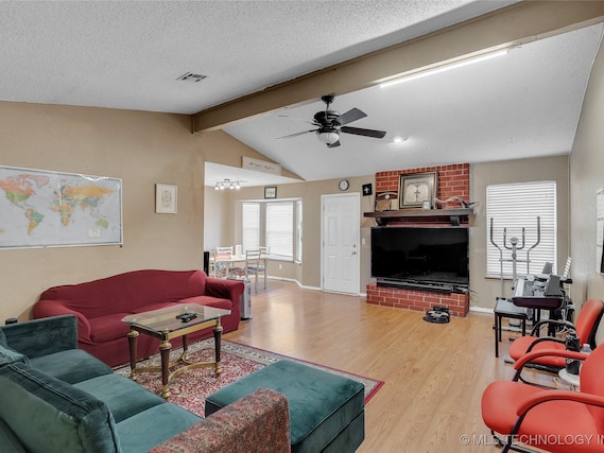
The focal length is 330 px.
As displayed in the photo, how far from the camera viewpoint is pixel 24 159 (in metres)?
3.31

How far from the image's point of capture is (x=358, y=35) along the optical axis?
242 cm

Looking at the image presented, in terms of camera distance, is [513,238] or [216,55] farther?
[513,238]

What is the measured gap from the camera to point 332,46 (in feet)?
8.48

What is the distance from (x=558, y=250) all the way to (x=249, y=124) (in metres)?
4.81

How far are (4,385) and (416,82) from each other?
3679 millimetres

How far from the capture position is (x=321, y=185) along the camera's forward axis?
6.96 meters

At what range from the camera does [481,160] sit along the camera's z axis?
16.6 ft

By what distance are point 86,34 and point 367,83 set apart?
2055 mm

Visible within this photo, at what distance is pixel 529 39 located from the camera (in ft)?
7.11

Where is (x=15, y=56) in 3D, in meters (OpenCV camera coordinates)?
(-1.95, -1.16, 2.34)

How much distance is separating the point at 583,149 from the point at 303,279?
537 centimetres

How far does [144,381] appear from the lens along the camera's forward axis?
2.97 metres

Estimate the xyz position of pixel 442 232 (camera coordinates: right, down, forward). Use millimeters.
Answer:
(2304, 104, 5341)

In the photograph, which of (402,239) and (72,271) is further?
(402,239)

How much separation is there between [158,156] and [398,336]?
384 centimetres

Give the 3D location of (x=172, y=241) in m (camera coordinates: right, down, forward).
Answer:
(-1.74, 0.20, 4.53)

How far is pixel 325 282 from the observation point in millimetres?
6955

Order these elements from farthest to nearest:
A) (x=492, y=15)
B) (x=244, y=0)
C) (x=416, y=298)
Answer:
(x=416, y=298) > (x=492, y=15) > (x=244, y=0)

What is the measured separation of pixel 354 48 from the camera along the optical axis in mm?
2673

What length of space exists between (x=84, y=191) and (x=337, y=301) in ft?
13.7

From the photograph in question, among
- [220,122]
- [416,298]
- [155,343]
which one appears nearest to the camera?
[155,343]

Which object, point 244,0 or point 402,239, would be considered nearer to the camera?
point 244,0
